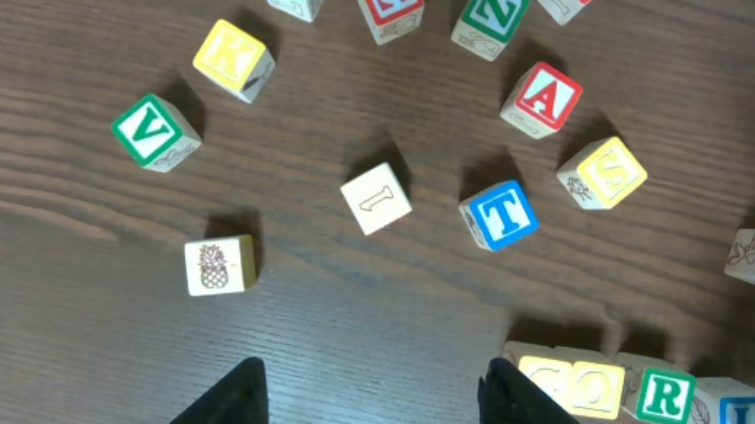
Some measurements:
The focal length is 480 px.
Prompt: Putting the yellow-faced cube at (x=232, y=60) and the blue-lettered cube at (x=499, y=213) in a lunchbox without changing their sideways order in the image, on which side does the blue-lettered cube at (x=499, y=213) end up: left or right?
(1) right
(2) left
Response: (1) right

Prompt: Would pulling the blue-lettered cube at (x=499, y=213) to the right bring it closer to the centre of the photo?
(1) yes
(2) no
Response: (2) no

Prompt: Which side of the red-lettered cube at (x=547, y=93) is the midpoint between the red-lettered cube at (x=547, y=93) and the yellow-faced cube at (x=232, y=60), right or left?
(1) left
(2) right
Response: (1) left

